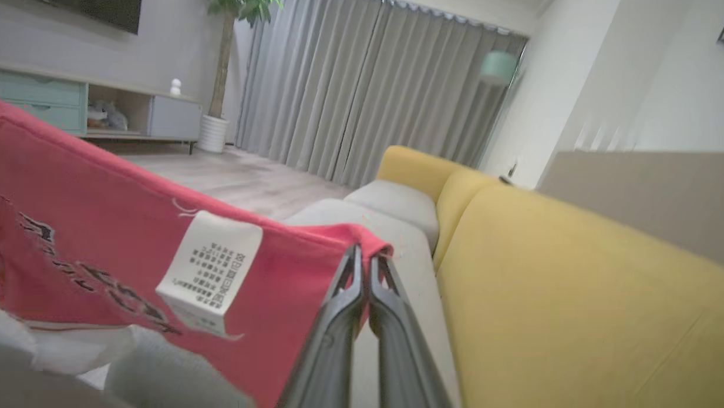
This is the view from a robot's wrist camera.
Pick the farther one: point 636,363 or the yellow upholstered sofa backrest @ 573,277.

the yellow upholstered sofa backrest @ 573,277

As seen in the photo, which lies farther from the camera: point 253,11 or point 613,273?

point 253,11

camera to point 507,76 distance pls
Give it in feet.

8.5 ft

